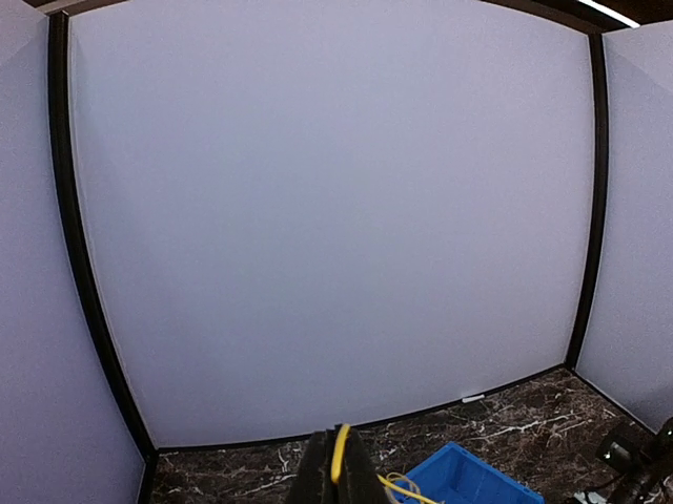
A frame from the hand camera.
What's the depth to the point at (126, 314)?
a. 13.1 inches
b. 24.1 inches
b
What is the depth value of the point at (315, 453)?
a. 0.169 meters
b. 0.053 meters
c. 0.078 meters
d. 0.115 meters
c
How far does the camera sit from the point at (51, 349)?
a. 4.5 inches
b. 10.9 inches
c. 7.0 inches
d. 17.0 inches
d
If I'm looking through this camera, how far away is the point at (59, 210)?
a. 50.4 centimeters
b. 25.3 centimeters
a
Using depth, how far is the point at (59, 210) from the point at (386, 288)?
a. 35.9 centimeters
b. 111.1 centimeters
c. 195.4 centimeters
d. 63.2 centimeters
d
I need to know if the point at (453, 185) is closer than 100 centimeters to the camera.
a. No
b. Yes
b
